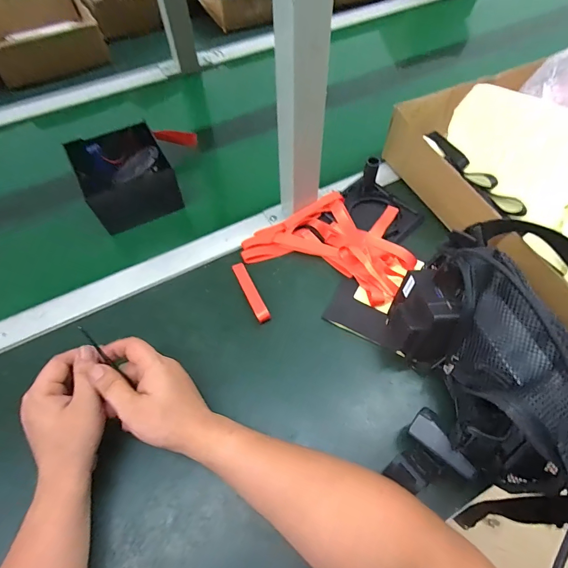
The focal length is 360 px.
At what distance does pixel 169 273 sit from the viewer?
483 millimetres

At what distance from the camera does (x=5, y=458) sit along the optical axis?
386 mm

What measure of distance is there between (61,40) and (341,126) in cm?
54.3

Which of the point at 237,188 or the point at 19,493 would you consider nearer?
the point at 19,493

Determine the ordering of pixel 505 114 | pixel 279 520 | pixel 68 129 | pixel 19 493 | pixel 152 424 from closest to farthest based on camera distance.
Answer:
1. pixel 279 520
2. pixel 152 424
3. pixel 19 493
4. pixel 505 114
5. pixel 68 129

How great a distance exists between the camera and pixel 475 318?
14.43 inches

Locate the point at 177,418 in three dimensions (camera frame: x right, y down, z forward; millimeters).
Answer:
(-96, 122, 319)

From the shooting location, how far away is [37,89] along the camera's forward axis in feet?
2.426

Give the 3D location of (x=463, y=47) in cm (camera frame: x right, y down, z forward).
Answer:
(51.3, -66.9, 107.4)

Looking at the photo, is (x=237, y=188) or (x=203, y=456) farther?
(x=237, y=188)

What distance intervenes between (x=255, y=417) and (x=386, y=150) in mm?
448

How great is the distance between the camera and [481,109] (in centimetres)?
53.5

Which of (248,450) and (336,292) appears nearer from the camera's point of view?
(248,450)

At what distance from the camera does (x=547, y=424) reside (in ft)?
0.865

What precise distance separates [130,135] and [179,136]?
75mm

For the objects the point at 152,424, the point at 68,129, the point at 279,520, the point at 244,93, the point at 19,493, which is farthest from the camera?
the point at 244,93

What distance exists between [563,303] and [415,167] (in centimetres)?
27.3

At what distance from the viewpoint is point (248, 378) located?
15.98 inches

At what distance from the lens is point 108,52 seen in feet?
2.597

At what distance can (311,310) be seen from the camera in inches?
17.87

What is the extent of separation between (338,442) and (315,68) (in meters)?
0.379

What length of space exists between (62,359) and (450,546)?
0.369 metres

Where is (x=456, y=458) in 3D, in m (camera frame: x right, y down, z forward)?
(0.158, 0.160, 0.314)
